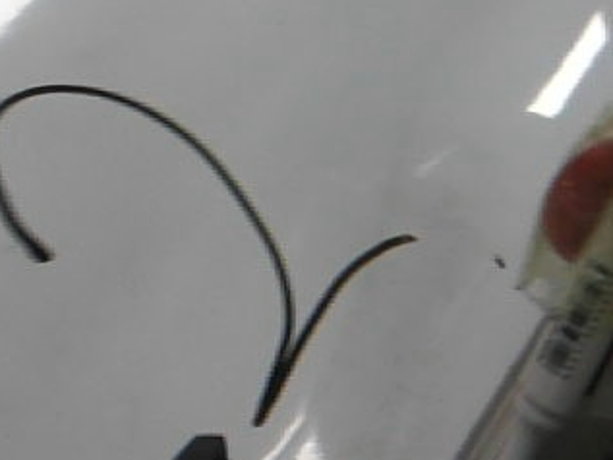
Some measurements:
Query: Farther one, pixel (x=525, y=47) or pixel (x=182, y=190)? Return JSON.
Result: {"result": "pixel (x=525, y=47)"}
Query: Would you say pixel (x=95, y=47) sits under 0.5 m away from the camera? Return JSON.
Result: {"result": true}
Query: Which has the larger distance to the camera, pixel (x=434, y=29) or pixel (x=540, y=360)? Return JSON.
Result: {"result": "pixel (x=434, y=29)"}
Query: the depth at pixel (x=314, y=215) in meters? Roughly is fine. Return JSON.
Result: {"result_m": 0.28}
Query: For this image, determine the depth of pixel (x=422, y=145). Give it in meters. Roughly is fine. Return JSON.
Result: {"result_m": 0.29}
